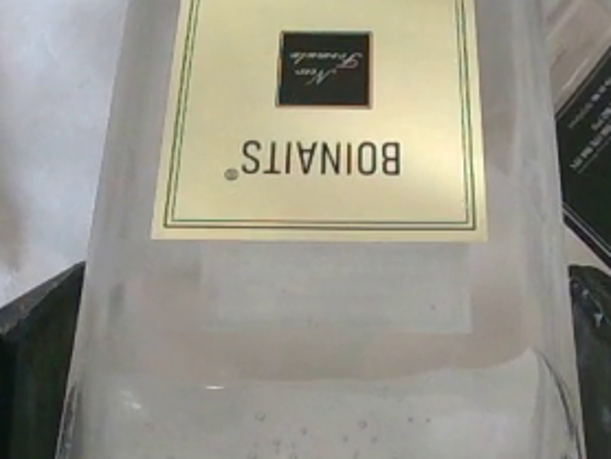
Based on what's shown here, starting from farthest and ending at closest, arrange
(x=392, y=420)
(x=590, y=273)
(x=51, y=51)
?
(x=51, y=51), (x=590, y=273), (x=392, y=420)

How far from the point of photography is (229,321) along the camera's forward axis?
10.5cm

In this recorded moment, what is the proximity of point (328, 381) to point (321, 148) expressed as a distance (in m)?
0.030

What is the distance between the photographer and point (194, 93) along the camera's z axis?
116mm

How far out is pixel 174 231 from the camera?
10.9cm

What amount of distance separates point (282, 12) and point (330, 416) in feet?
0.182

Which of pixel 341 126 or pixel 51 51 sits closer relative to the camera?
pixel 341 126

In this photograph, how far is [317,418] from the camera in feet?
0.329

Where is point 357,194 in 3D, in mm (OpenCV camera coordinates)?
(7, -4, 109)

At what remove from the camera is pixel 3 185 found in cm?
21.8

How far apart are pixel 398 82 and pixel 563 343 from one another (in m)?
0.040

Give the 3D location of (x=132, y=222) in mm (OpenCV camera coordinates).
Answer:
(-21, -1, 110)

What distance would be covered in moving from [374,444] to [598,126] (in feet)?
0.391

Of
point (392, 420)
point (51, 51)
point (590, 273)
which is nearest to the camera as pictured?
point (392, 420)

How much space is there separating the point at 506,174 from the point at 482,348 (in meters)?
0.023

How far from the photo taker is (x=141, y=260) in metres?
0.108

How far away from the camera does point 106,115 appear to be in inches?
8.76

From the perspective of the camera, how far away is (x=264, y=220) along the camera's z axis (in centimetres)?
10.8

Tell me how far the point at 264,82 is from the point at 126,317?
0.035 metres

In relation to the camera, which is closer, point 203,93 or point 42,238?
point 203,93

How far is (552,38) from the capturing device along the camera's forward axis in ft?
0.773

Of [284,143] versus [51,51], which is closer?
[284,143]

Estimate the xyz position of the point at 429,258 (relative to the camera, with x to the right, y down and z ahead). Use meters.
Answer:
(0.015, 0.003, 0.106)
